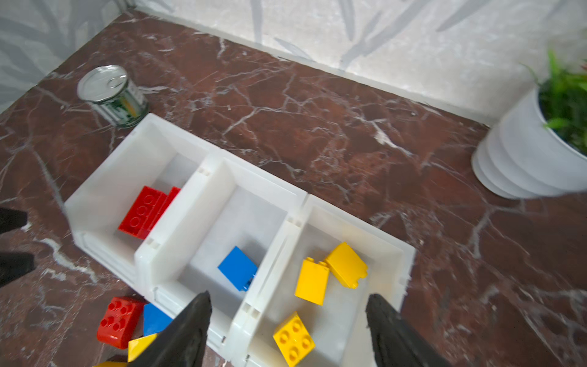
> If you were moving the red studded plastic brick at (117,326) instead, would you move it left or right, as the camera sees it, to put it dead centre?
right
> If I widen the canvas only on the side where the blue plastic brick at (237,266) lies relative to the gripper, do I extend the right or left edge?
left
> On a mirror-reversed display of this view, which side of the red studded plastic brick at (117,326) would the studs-up yellow brick at (292,338) show up on, right or left?
left
> If a printer prints this photo starting from its top edge, which of the studs-up yellow brick at (292,338) or the blue plastic brick at (237,266) gets printed first?
the blue plastic brick
